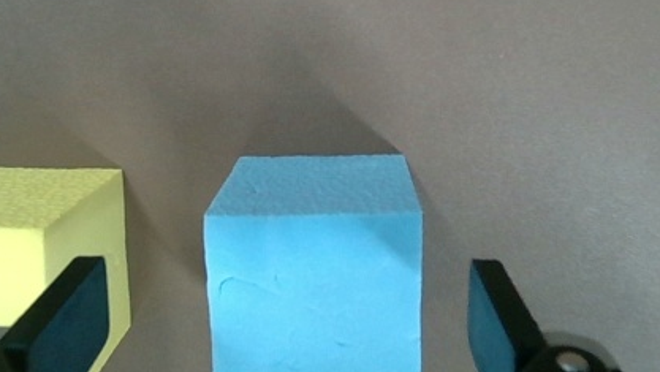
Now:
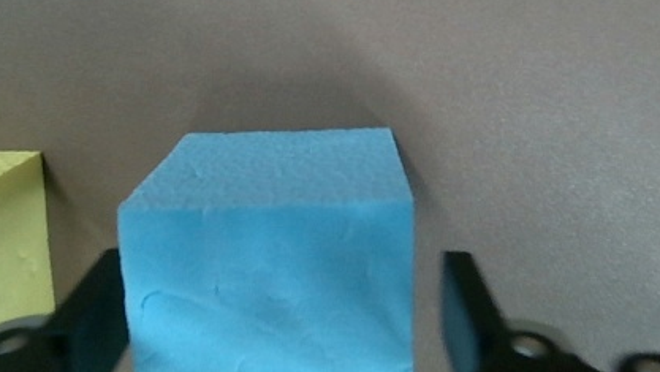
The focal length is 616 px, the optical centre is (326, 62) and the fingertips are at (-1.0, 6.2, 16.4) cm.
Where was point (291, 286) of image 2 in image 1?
[331, 275]
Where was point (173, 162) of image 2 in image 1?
[235, 180]
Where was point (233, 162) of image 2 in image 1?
[282, 181]
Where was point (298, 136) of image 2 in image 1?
[330, 160]
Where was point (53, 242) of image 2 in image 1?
[129, 243]
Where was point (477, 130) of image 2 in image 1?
[473, 157]
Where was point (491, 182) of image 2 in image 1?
[485, 200]
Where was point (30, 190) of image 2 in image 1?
[115, 200]
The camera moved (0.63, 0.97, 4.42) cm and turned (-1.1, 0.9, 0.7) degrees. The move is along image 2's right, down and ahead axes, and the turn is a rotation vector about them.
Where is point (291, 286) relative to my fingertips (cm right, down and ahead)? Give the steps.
Match in image 1: (331, 275)
Lens distortion: small
With the camera's turn undone = (331, 275) rotated by (1.1, -0.9, -0.7) degrees = (324, 262)
Shift in x = 324 − 291 = 33 px
Pixels from centre = 324 − 326 = -2 px
Depth = (focal length × move right − pixels from centre × move ahead) ÷ shift = (616 × 0.63 − (-2) × 4.42) ÷ 33 = (388.08 − (-8.84)) ÷ 33 = 396.92 ÷ 33 = 12.0 cm
Right of the camera = (x − centre x) × depth ÷ focal length = (291 − 326) × 12.0 ÷ 616 = -0.7 cm
Down from the camera = (y − centre y) × depth ÷ focal length = (286 − 62) × 12.0 ÷ 616 = 4.4 cm
From the fingertips = (right, down, depth) − fingertips = (-0.7, 4.4, 12.0) − (-1.0, 6.2, 16.4) = (0.3, -1.8, -4.4) cm
Is that point where the fingertips would close? no
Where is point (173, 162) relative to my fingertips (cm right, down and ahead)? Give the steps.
Match in image 1: (235, 180)
Lens distortion: small
With the camera's turn undone = (235, 180) rotated by (1.1, -0.9, -0.7) degrees = (227, 169)
Shift in x = 227 − 173 = 54 px
Pixels from centre = 227 − 326 = -99 px
Depth = (focal length × move right − pixels from centre × move ahead) ÷ shift = (616 × 0.63 − (-99) × 4.42) ÷ 54 = (388.08 − (-437.58)) ÷ 54 = 825.66 ÷ 54 = 15.3 cm
Right of the camera = (x − centre x) × depth ÷ focal length = (173 − 326) × 15.3 ÷ 616 = -3.8 cm
Down from the camera = (y − centre y) × depth ÷ focal length = (162 − 62) × 15.3 ÷ 616 = 2.5 cm
From the fingertips = (right, down, depth) − fingertips = (-3.8, 2.5, 15.3) − (-1.0, 6.2, 16.4) = (-2.8, -3.7, -1.1) cm
Is that point where the fingertips would close? no
